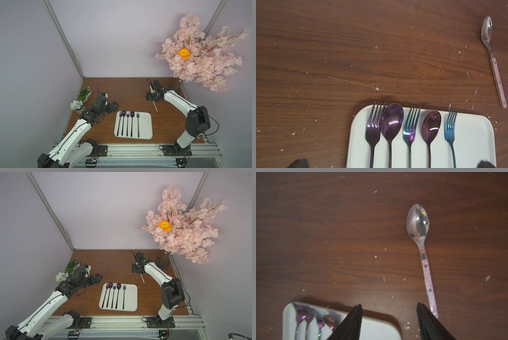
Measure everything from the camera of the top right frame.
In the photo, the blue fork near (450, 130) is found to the right of the gripper.
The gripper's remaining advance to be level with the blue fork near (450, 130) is 188 mm.
